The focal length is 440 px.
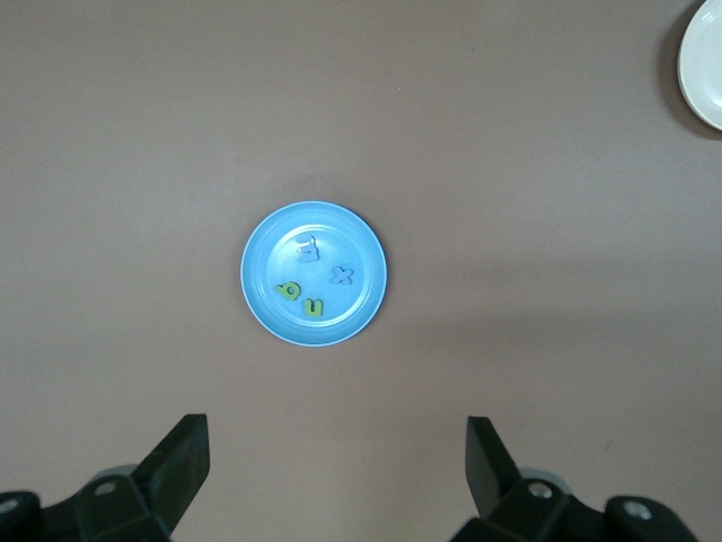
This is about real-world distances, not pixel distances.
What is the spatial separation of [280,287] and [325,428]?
0.219 m

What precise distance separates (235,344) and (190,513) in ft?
0.897

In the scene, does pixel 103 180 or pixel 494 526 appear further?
pixel 103 180

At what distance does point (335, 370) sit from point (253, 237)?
8.77 inches

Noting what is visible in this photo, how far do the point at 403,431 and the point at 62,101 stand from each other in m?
0.671

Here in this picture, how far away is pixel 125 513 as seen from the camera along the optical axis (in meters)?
0.095

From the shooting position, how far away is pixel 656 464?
647mm

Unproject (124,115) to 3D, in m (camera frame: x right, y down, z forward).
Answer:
(-0.333, -0.222, 0.601)

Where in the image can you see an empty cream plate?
(706, 68)

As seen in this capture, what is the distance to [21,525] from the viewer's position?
0.094m

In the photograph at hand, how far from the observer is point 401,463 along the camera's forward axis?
2.128ft

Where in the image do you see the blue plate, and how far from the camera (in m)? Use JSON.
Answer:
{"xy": [354, 312], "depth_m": 0.617}

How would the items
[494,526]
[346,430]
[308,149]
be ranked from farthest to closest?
[346,430] → [308,149] → [494,526]

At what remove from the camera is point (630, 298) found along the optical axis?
62.3 cm

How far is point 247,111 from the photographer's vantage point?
0.600m

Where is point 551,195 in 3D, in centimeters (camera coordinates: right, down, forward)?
(26.1, -11.2, 60.9)

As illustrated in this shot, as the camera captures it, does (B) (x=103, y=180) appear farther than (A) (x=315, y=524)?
No

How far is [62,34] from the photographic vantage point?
591mm

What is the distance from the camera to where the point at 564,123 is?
1.966 feet
